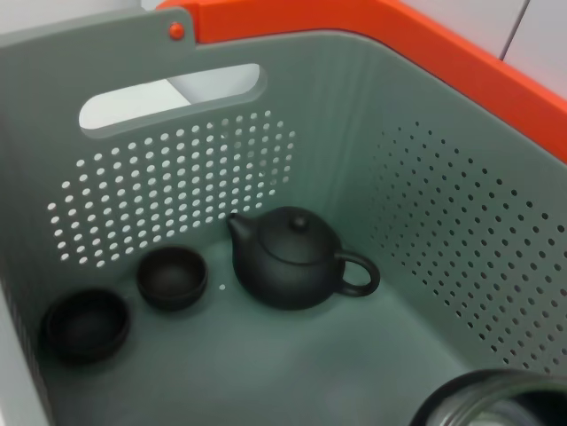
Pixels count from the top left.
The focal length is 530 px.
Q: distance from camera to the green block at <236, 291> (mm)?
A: I don't see any green block in this image.
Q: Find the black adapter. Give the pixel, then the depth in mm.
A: I can't answer that: there isn't a black adapter in the photo.
Q: Point to the black teapot, then give the depth in mm.
A: <288, 257>, 366mm
